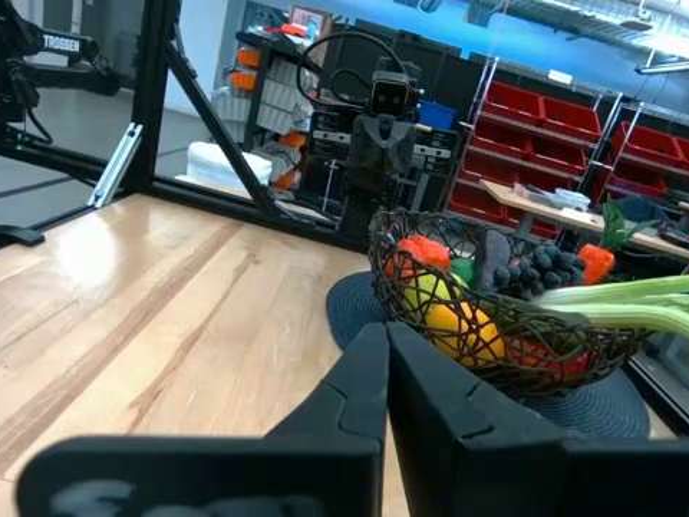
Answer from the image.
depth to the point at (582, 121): 366.3 cm
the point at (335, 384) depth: 7.3 cm
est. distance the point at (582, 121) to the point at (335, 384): 419.4 cm
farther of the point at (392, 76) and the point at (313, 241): the point at (313, 241)
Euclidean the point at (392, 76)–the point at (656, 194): 400.3 cm
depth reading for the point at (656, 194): 373.6 cm
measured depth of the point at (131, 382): 33.4 cm
